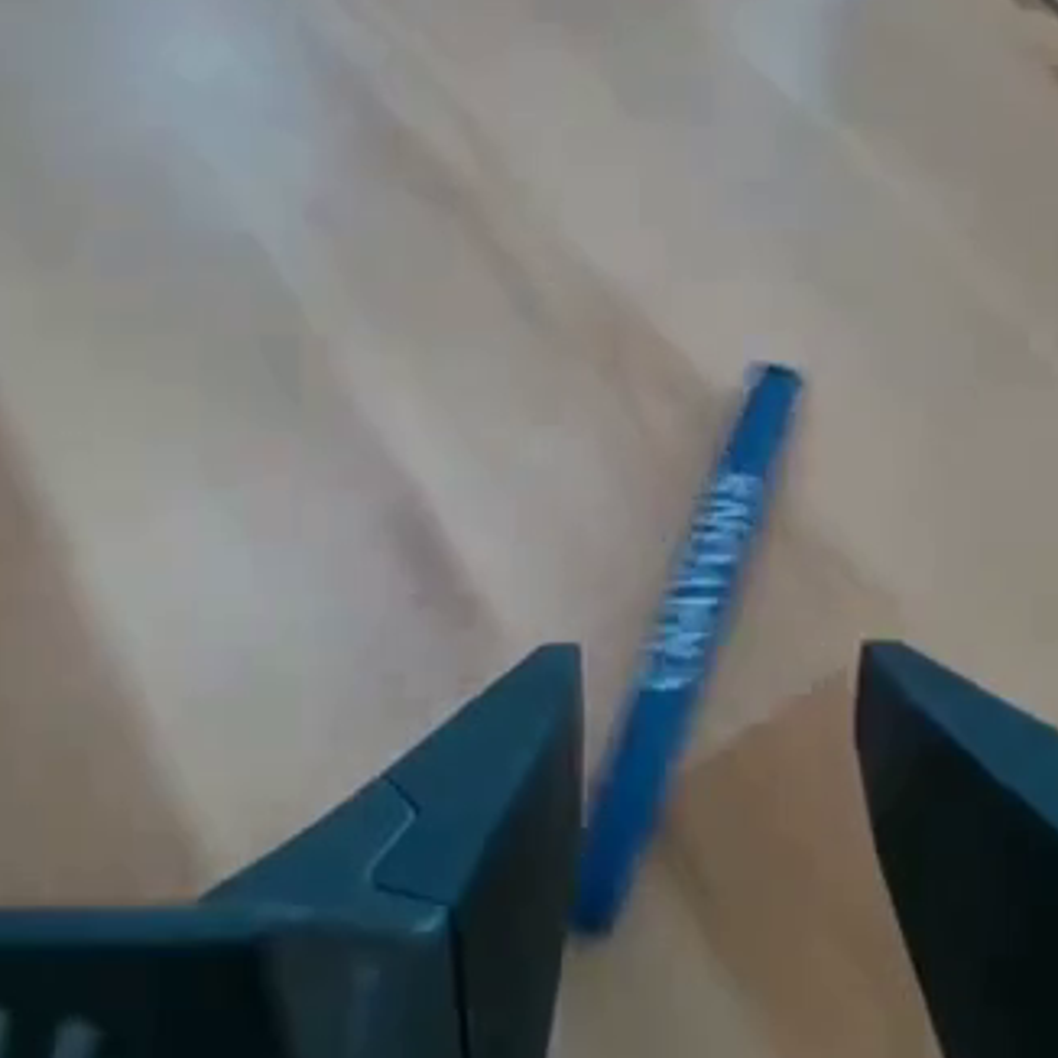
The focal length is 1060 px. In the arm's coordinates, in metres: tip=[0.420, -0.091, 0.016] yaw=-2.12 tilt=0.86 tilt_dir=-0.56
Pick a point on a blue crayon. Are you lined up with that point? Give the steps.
Blue crayon: at (696, 611)
Spot straight below the gripper: (716, 751)
Gap right in the picture ≈ -0.002 m
Gap up in the picture ≈ 0.015 m
Picture right, in the arm's axes = (cos(yaw), sin(yaw)) = (cos(-2.12), sin(-2.12)) = (-0.522, -0.853)
Picture up, in the arm's axes = (-sin(yaw), cos(yaw)) = (0.853, -0.522)
Move = gap right × picture right + gap up × picture up = -0.002 × (-0.522, -0.853) + 0.015 × (0.853, -0.522) = (0.014, -0.006) m
Goal = tip + move = (0.420, -0.091) + (0.014, -0.006) = (0.434, -0.097) m
Distance to move = √(0.014² + (-0.006)²) = 0.015 m
Lined up (within 0.02 m)? 0.015 < 0.02, so yes
